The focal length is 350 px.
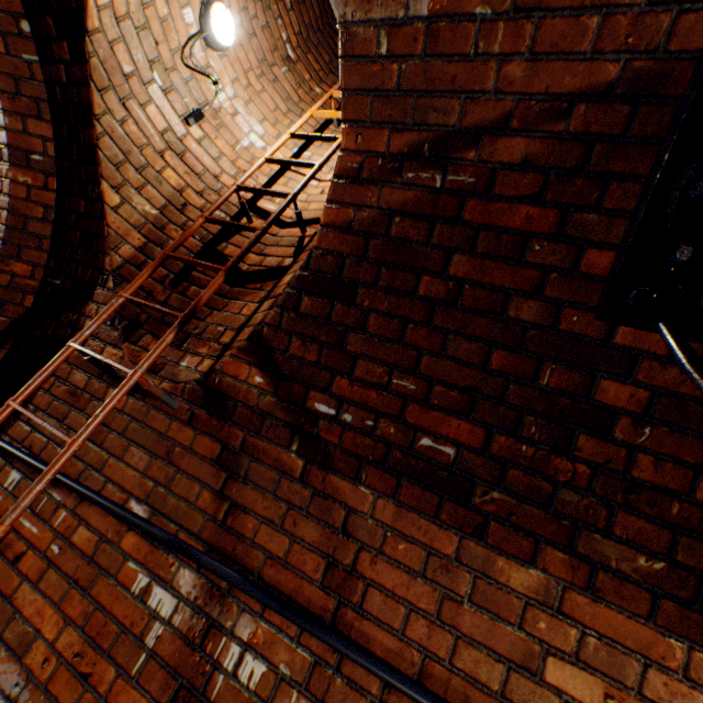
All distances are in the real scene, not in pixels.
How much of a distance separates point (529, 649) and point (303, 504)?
2.77 feet

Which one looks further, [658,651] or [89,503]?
[89,503]

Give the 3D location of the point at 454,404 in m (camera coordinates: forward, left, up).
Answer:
(1.26, -0.37, -0.19)

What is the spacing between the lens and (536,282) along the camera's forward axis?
1146 mm

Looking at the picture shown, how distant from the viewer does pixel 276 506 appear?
4.60 ft

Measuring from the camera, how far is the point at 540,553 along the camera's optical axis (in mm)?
1115

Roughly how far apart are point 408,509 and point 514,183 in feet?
3.78

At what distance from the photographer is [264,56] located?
2658mm

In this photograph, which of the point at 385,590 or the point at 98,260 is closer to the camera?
the point at 385,590

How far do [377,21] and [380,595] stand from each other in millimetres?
1904

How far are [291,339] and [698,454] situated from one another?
1.40m

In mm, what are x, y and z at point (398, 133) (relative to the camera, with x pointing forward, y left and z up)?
(1227, -163, 761)

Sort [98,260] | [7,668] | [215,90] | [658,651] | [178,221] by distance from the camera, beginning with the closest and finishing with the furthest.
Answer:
1. [658,651]
2. [7,668]
3. [98,260]
4. [178,221]
5. [215,90]

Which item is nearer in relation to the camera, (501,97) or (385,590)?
(501,97)

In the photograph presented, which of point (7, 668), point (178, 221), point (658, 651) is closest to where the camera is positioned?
point (658, 651)

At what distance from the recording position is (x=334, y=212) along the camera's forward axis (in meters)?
1.39

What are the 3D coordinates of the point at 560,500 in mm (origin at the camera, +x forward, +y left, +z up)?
(1121, -667, -475)

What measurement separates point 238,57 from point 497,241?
2510 mm

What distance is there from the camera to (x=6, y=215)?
1.98 m

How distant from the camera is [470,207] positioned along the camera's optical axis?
1.19 metres

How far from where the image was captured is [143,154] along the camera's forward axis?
2.09m

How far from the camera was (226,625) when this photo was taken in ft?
4.16

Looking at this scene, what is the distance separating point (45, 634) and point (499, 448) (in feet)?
6.14
